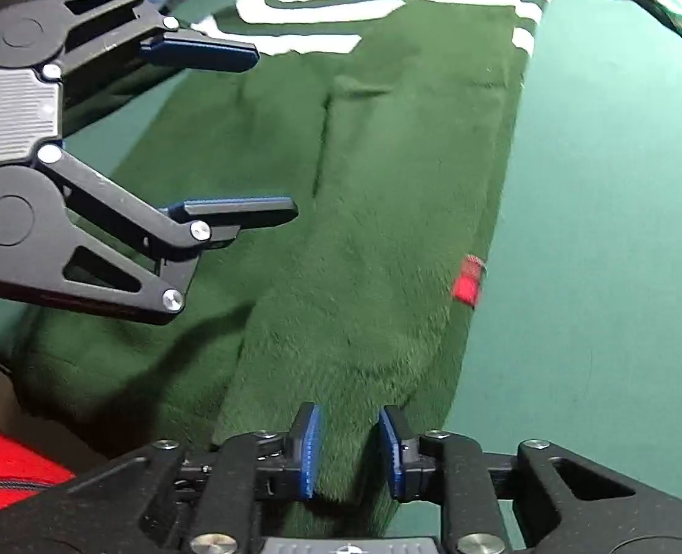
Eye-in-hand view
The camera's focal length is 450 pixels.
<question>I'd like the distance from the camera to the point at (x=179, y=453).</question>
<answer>3.4 inches</answer>
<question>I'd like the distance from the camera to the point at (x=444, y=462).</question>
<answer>3.4 inches</answer>
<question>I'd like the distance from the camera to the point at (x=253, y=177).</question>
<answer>10.6 inches</answer>
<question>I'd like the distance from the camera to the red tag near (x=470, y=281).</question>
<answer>7.7 inches</answer>
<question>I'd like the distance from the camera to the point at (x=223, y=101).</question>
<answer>12.9 inches</answer>
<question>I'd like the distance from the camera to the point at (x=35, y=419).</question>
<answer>8.7 inches</answer>
